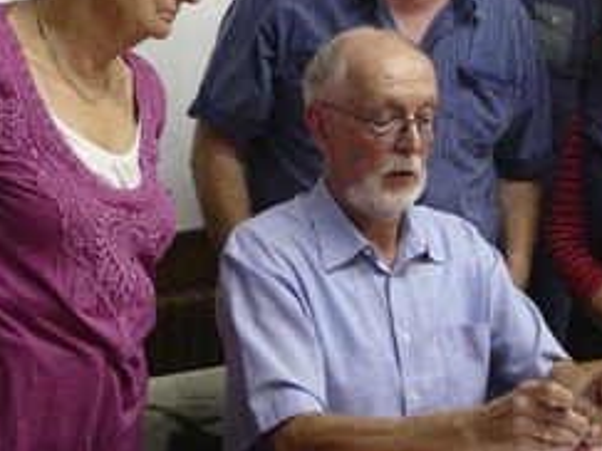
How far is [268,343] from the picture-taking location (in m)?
2.18

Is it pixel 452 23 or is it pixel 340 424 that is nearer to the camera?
pixel 340 424

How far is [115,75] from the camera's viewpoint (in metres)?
2.35

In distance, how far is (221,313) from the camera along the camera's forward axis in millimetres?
2280

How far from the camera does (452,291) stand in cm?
235

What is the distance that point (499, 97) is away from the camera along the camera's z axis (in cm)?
301

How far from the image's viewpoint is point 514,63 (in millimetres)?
3043

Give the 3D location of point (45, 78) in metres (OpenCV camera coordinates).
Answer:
(-0.35, -0.20, 2.22)

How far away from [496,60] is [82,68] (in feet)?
3.26

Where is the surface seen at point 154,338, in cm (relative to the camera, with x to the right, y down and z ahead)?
(-33, 25, 368)

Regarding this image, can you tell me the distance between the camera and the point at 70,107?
224cm

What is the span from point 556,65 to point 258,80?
0.79 meters

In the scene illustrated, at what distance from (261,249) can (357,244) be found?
0.14 metres

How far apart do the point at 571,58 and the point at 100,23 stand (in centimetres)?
143

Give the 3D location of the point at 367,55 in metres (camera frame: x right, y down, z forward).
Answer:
(0.09, -0.24, 2.27)

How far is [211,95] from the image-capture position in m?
2.94

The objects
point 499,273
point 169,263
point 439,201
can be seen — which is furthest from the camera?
point 169,263

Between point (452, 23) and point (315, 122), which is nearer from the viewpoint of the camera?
point (315, 122)

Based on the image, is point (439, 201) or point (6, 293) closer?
point (6, 293)

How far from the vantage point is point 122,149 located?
2.29 metres

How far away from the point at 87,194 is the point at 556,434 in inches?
28.1

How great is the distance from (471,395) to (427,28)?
0.85m

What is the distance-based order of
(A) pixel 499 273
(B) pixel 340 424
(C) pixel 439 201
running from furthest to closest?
(C) pixel 439 201 > (A) pixel 499 273 > (B) pixel 340 424
